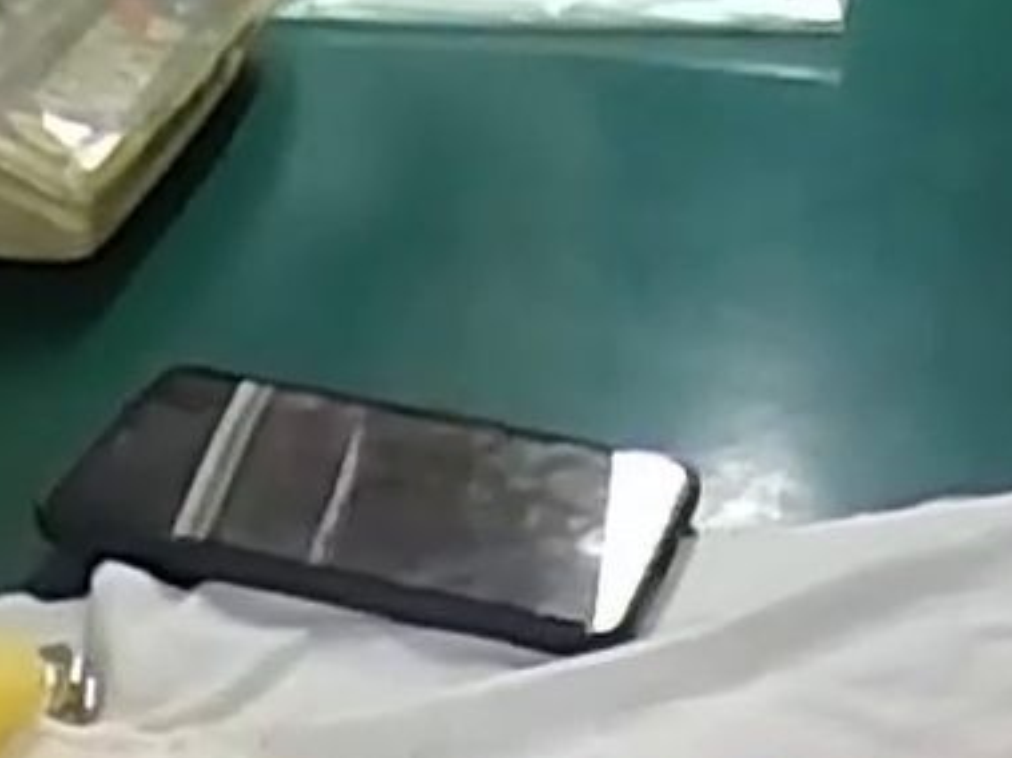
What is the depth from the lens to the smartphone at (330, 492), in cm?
55.2
